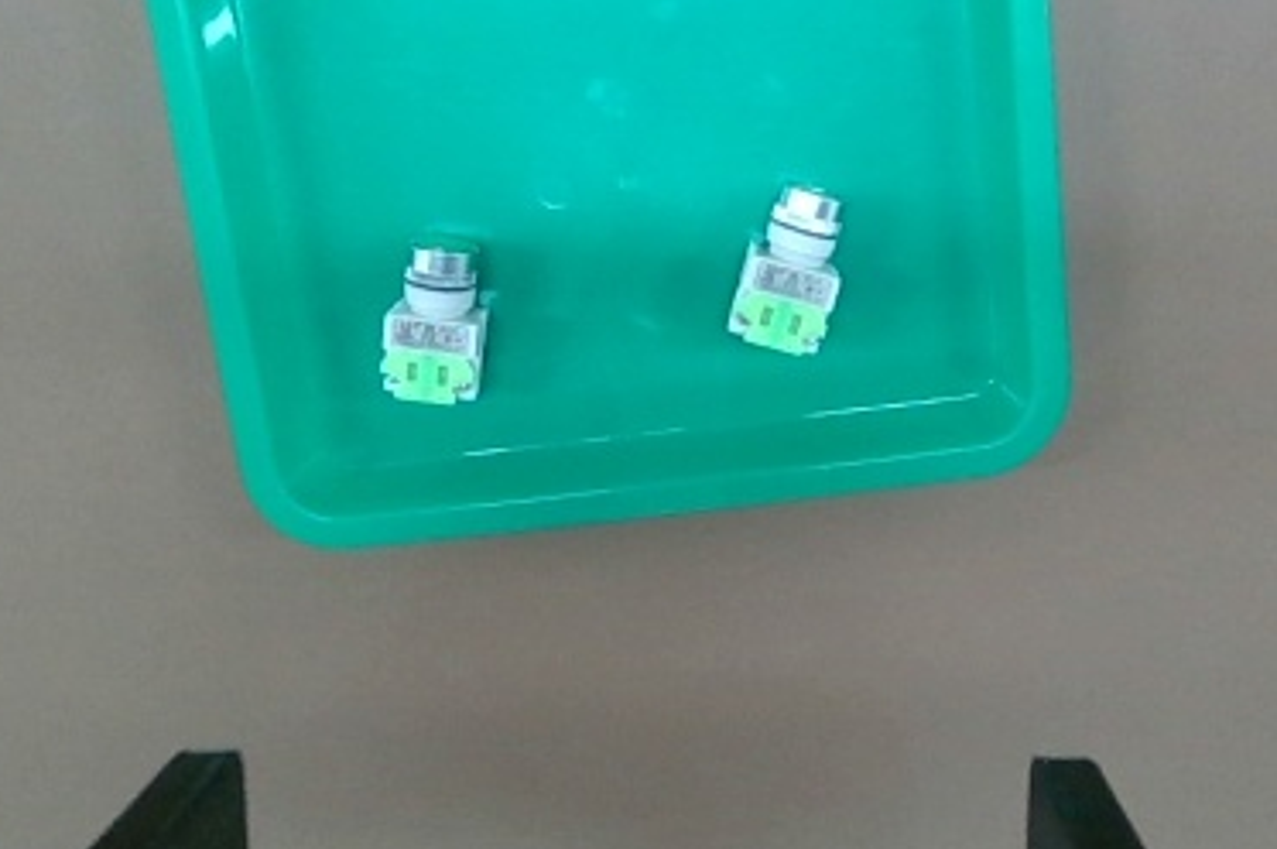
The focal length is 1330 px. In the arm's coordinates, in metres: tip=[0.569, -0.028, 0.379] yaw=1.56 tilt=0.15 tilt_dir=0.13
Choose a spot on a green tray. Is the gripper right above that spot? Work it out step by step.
Green tray: pixel (559, 49)
Spot straight below the gripper: (679, 216)
Error right in the picture ≈ -0.046 m
Error up in the picture ≈ 0.067 m
Picture right, in the arm's axes = (cos(yaw), sin(yaw)) = (cos(1.56), sin(1.56)) = (0.011, 1.000)
Picture up, in the arm's axes = (-sin(yaw), cos(yaw)) = (-1.000, 0.011)
Move = error right × picture right + error up × picture up = -0.046 × (0.011, 1.000) + 0.067 × (-1.000, 0.011) = (-0.068, -0.045) m
New position = tip + move = (0.569, -0.028) + (-0.068, -0.045) = (0.501, -0.073) m
Distance to move = √((-0.068)² + (-0.045)²) = 0.082 m
Lined up (within 0.02 m)? 0.082 ≥ 0.02, so no
